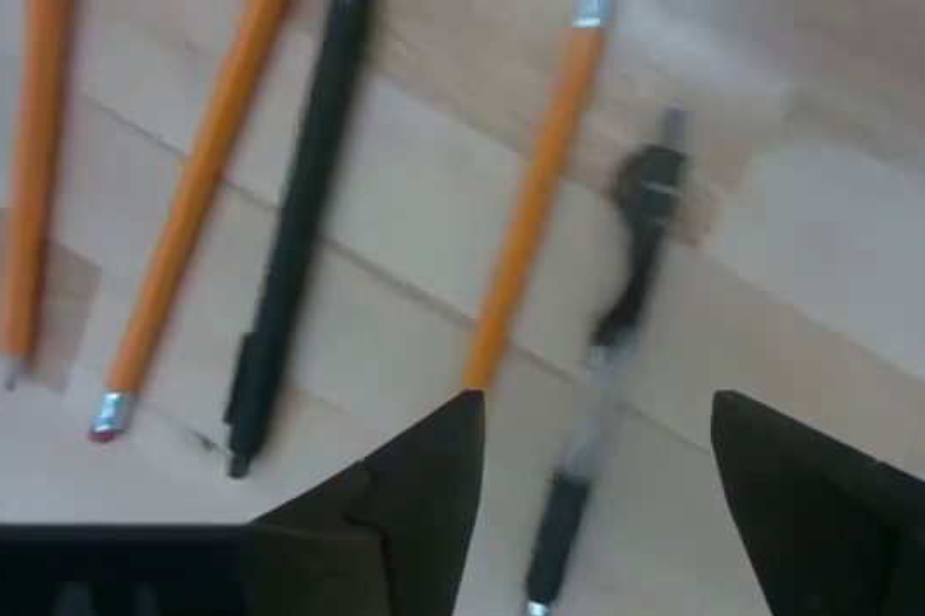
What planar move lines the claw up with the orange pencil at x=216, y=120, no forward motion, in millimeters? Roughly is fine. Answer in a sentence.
Shift 98 millimeters left and 52 millimeters up.
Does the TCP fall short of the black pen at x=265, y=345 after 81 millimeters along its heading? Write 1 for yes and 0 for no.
0
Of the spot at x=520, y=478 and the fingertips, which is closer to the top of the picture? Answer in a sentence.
The fingertips are closer to the top edge than the spot at x=520, y=478.
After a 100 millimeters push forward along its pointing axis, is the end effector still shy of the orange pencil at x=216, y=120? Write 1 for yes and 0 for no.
0
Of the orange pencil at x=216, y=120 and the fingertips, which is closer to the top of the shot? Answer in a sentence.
The orange pencil at x=216, y=120 is nearer the top of the shot than the fingertips.
